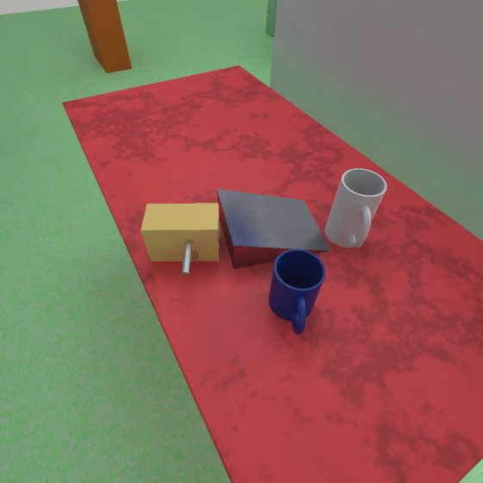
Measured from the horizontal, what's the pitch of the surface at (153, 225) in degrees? 1
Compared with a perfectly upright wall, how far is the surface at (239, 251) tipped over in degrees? 0
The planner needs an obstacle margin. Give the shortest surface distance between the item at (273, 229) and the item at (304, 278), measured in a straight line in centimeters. 4.2
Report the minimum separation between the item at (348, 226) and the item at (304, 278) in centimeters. 9.1
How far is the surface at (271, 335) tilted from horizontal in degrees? 0
